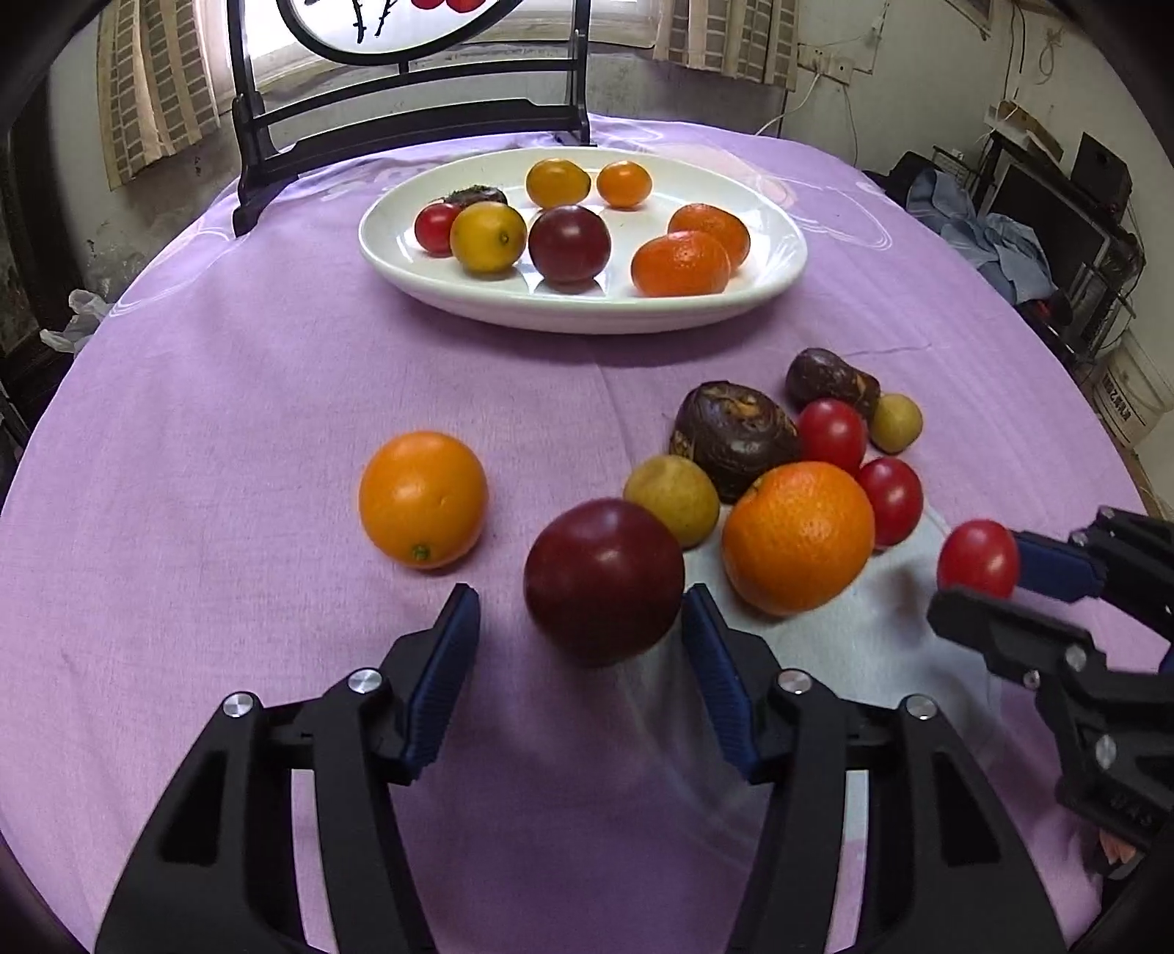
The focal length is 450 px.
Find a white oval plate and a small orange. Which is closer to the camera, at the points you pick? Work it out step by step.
White oval plate: pixel (771, 282), depth: about 16.5 cm
Small orange: pixel (422, 500), depth: about 10.8 cm
Comparison: 10.8 < 16.5
Closer to the camera: small orange
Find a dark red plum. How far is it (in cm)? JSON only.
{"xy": [602, 579], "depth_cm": 9.6}
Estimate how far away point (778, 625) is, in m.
0.123
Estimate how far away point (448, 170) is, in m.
0.256
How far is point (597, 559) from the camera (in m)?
0.097
